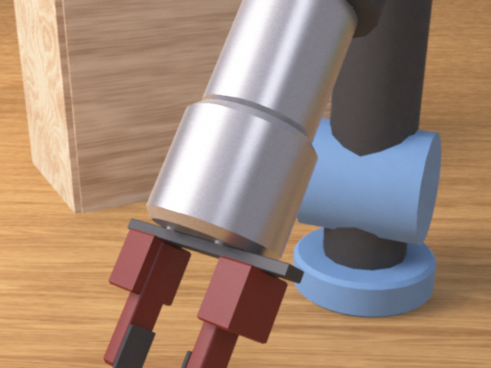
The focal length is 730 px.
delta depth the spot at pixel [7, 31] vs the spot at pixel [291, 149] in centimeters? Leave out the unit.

171.2

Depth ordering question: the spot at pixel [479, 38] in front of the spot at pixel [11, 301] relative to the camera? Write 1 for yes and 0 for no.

0

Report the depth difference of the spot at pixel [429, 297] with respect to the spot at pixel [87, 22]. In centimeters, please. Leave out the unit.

-12.1

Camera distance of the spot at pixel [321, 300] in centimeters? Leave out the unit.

66.0

